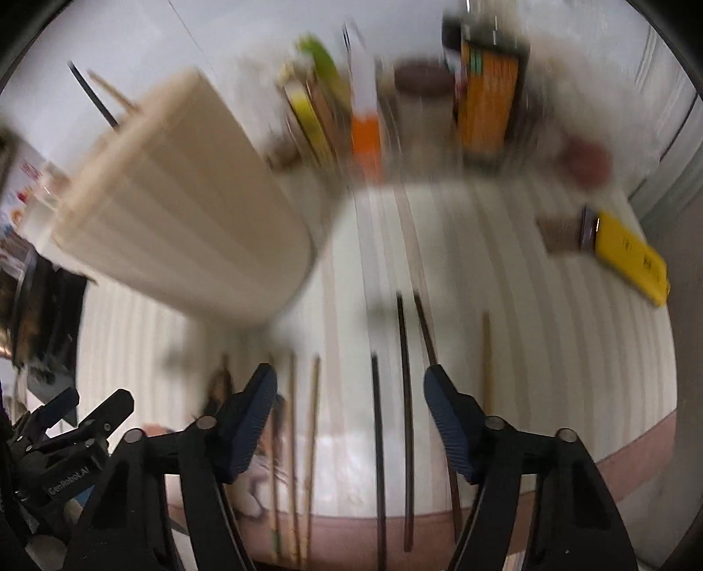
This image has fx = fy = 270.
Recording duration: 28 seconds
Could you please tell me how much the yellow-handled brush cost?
Sorry, the photo can't tell me that.
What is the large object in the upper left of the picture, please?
It is a large beige container with sticks poking up at its top.
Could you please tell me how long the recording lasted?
The recording lasted 28 seconds.
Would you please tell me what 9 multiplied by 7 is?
9 multiplied by 7 is 63.
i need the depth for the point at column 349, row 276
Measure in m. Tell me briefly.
Maybe 0.256m.
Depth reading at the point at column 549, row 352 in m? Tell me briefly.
It's 0.197m away.
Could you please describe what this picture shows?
A wrist or hand-held gripper camera looks down at a striped surface with thin dark and tan sticks laid out on it, a large beige container, a yellow-handled brush and assorted items along the back.
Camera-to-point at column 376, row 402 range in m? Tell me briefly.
The point at column 376, row 402 sits about 0.216m away.
